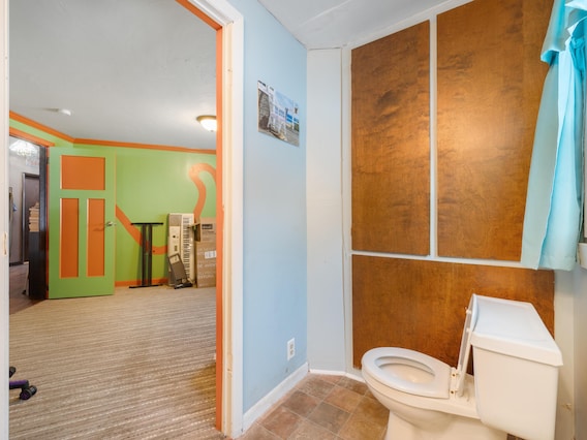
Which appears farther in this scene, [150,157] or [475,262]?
[150,157]

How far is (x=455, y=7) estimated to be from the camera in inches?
56.8

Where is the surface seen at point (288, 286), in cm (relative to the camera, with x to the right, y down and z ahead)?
(-3, 44, 171)

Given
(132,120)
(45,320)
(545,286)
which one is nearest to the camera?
(545,286)

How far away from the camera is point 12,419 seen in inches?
54.6

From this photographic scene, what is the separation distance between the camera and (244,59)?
136 centimetres

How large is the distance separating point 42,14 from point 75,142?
3063mm

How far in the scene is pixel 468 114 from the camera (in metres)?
1.42

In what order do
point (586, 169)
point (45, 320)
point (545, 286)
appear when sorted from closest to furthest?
1. point (586, 169)
2. point (545, 286)
3. point (45, 320)

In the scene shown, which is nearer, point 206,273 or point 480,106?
point 480,106

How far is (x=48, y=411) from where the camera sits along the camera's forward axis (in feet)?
4.79

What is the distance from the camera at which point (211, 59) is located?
2.10m

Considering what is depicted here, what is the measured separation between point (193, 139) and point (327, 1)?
320 centimetres

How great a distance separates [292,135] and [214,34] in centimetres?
94

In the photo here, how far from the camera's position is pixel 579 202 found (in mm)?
1053

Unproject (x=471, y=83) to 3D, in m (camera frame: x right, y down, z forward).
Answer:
(0.96, -0.74, 1.40)

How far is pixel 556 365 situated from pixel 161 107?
363 cm

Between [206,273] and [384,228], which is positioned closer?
[384,228]

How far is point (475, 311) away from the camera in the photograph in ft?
3.61

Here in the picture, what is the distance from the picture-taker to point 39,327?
8.27ft

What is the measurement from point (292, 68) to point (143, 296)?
3.55m

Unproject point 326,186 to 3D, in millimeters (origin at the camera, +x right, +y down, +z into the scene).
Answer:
(231, -242, 1861)

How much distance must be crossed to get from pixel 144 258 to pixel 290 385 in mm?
3470
